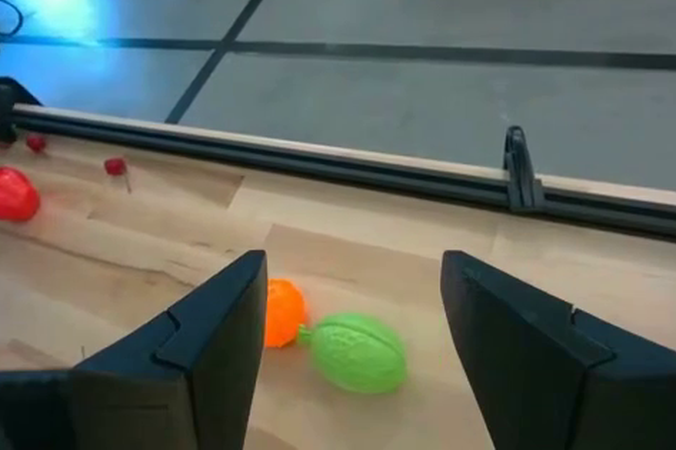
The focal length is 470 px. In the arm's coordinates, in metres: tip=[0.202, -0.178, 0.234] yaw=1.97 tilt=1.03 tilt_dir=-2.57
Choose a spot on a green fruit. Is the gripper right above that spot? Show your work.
Green fruit: pixel (358, 352)
Where the gripper would land: (447, 442)
Gap right in the picture ~ -0.048 m
Gap up in the picture ~ 0.049 m
Picture right, in the arm's axes = (cos(yaw), sin(yaw)) = (cos(1.97), sin(1.97)) = (-0.389, 0.921)
Picture up, in the arm's axes = (-sin(yaw), cos(yaw)) = (-0.921, -0.389)
Move = gap right * picture right + gap up * picture up = -0.048 * (-0.389, 0.921) + 0.049 * (-0.921, -0.389) = (-0.026, -0.063) m
Target = tip + move = (0.202, -0.178) + (-0.026, -0.063) = (0.176, -0.241) m
Distance to move = sqrt((-0.026)**2 + (-0.063)**2) = 0.068 m
Lined up (within 0.02 m)? 0.068 >= 0.02, so no
